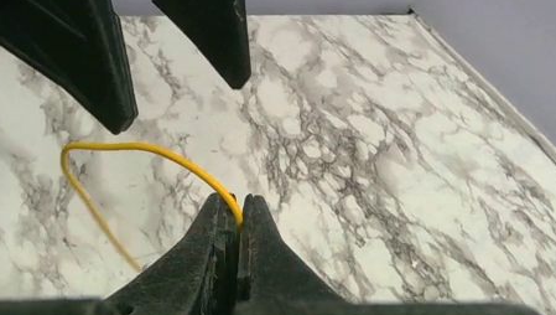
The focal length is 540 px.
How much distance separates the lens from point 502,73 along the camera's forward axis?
84.6 centimetres

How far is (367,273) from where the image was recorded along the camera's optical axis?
53.0cm

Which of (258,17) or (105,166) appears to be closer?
(105,166)

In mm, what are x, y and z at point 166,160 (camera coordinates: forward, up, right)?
(569, -3, -119)

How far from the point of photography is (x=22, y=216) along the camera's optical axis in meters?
0.48

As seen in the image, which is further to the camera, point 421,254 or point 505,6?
point 505,6

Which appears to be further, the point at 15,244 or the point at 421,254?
the point at 421,254

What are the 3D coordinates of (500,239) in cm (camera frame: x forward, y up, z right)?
(61.1, -9.2, 24.9)

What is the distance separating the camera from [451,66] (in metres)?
0.87

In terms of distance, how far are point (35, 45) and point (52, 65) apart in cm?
1.1

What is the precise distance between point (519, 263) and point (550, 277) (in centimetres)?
3.5

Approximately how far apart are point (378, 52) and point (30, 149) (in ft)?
1.74

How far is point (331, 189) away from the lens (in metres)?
0.60

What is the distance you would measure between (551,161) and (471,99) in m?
0.14

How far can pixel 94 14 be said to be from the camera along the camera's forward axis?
187 mm

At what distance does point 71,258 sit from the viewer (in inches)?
18.19

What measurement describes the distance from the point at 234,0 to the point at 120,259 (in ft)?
0.96

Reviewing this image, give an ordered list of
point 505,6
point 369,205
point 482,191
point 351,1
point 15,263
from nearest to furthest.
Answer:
point 15,263, point 369,205, point 482,191, point 505,6, point 351,1

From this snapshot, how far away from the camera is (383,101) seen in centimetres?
74.5

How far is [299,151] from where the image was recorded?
63.0 cm

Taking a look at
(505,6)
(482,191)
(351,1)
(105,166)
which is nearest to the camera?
(105,166)

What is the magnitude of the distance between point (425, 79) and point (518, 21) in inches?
6.46

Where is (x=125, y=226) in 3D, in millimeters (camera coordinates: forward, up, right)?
(499, -64, -142)
